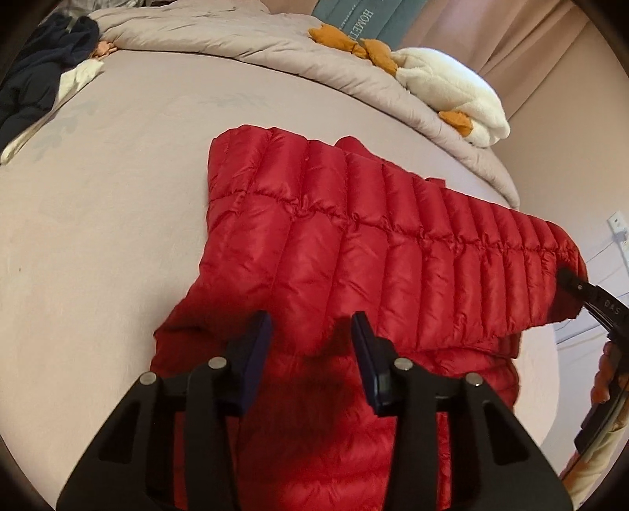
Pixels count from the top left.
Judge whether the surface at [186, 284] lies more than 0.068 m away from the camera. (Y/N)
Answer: Y
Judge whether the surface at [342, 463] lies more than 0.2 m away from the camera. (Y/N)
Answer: N
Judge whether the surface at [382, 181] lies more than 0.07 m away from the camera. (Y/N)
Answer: Y
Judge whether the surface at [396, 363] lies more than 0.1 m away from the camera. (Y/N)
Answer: N
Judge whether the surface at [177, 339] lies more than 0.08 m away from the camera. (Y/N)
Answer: Y
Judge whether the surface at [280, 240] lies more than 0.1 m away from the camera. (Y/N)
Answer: Y
